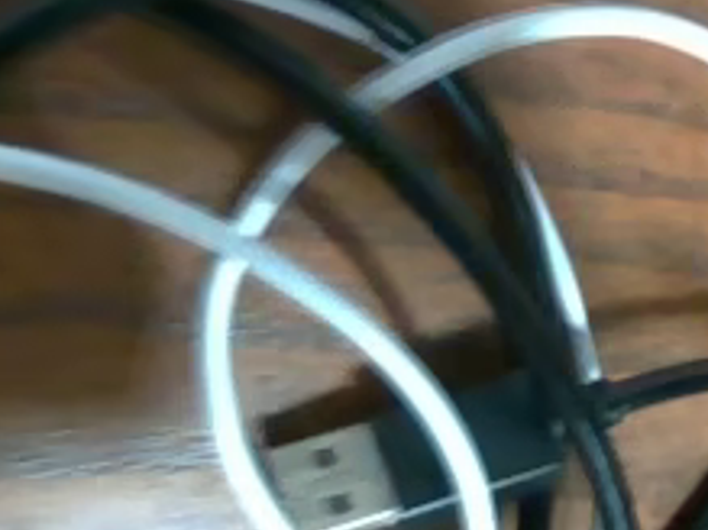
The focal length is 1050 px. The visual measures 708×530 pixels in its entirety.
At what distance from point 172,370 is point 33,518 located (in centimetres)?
2.2

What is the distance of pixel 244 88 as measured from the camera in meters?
0.120

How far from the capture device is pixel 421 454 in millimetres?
127

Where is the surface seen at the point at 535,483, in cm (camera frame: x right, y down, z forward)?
(2.3, 2.8, 13.2)

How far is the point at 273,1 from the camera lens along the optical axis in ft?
0.387

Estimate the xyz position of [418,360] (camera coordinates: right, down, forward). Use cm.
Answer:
(0.8, 1.2, 13.2)

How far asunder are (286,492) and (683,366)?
0.188 feet

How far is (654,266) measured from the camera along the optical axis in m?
0.141

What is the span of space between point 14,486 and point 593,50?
0.085 m

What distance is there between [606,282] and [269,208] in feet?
0.152

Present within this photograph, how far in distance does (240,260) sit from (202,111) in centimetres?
1.7

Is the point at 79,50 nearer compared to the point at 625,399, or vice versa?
the point at 79,50

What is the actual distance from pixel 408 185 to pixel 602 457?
43mm

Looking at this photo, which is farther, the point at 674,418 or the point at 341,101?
the point at 674,418

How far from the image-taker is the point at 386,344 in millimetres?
119

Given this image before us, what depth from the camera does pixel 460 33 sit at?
0.122 m

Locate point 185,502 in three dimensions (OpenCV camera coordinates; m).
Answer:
(-0.019, 0.028, 0.126)

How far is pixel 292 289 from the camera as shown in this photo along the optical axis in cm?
11.8

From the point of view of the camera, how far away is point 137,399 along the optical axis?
12.2 cm

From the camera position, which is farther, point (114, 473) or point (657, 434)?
point (657, 434)

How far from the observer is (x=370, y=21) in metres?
0.121
